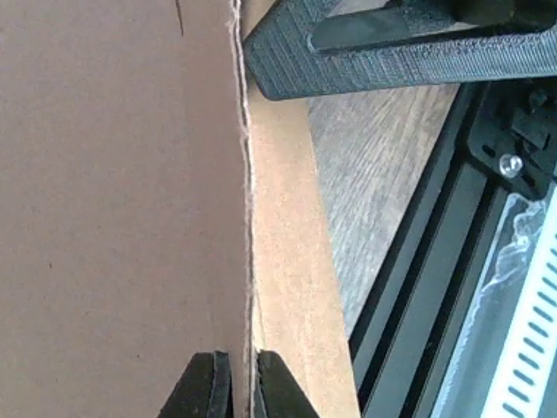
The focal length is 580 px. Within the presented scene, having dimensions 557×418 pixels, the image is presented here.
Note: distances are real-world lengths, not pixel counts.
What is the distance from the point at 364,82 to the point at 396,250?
24.4 centimetres

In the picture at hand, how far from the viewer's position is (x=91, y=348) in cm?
13.8

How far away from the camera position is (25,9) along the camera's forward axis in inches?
6.03

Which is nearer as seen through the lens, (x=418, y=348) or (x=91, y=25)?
(x=91, y=25)

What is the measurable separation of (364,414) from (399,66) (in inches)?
9.94

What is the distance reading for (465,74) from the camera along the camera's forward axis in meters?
0.12

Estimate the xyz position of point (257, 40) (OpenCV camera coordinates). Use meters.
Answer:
(-0.005, -0.037, 0.124)

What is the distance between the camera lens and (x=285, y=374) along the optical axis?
0.08 meters

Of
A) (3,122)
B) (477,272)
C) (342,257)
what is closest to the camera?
(3,122)

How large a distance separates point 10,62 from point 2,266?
0.06m

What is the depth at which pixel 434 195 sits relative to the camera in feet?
1.24

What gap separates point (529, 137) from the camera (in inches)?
15.65

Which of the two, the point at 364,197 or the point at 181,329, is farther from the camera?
the point at 364,197

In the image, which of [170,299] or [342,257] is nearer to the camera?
[170,299]

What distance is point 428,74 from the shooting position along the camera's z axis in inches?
4.91

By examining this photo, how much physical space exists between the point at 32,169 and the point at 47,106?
0.02 meters

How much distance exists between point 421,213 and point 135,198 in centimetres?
26.9

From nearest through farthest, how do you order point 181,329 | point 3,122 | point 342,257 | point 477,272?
point 181,329 → point 3,122 → point 342,257 → point 477,272

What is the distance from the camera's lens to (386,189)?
36.3 centimetres

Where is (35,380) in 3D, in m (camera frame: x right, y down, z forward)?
(-0.065, 0.046, 0.150)

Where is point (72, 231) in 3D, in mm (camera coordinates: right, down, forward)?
(-52, 6, 142)

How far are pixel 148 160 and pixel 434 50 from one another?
0.07 metres

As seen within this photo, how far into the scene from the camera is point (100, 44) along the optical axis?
0.449ft
